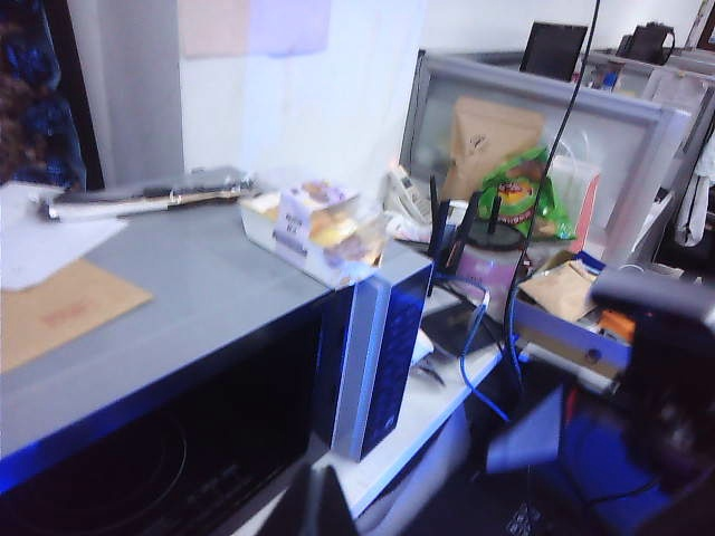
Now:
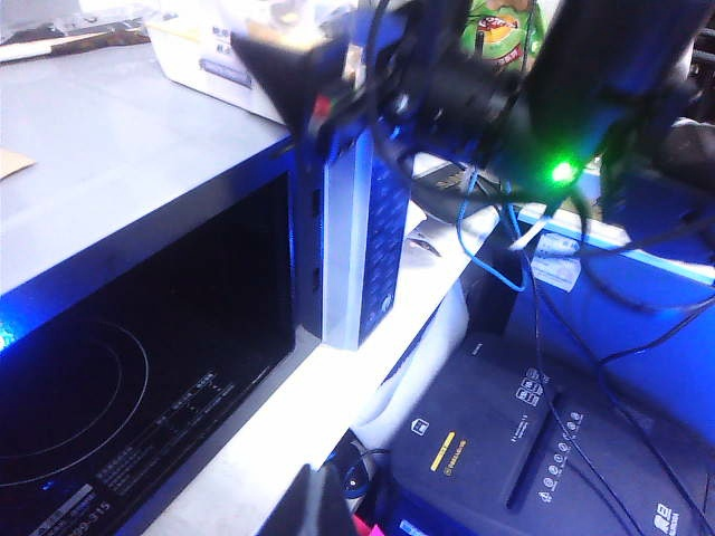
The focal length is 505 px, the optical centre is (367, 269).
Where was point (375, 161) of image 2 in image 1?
[390, 310]
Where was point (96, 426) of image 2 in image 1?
[140, 496]
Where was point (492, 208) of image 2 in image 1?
[495, 345]
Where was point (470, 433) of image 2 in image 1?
out of view
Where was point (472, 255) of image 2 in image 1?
[472, 387]
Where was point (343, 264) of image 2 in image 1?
[356, 386]
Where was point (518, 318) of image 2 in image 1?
hidden
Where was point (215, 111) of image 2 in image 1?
[277, 267]
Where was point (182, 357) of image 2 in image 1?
[214, 448]
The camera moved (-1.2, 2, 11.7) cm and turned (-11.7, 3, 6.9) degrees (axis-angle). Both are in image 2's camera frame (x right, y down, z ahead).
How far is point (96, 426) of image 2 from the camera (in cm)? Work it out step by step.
Match in image 1: (140, 496)
Lens distortion: small
With the camera's turn undone = (140, 496) rotated by (11.7, -3, -6.9) degrees = (147, 410)
Disparity in x = 147 - 96 = 51 px
Pixels from centre = 147 - 367 = -220 px
Depth = (focal length * move right - pixels from centre * move ahead) / disparity = (505 * (-1.2) - (-220) * 11.7) / 51 = (-606 - (-2574)) / 51 = 1968 / 51 = 38.6 cm
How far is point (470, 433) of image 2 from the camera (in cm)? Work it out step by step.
Match in image 1: out of view, so can't triangulate
Estimated depth ≈ 74.4 cm
